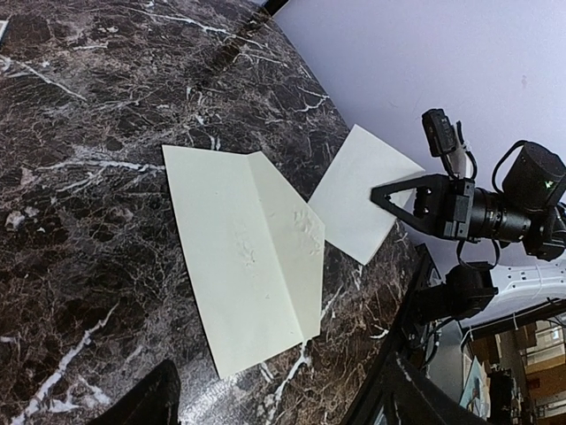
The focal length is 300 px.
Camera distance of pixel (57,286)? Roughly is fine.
7 in or so.
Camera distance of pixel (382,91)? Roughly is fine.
25 in or so.
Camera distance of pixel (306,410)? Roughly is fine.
10 in or so.
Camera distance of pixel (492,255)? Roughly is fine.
23 in or so.
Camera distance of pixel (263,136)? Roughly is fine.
16 in or so.
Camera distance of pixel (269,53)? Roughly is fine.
20 in or so.
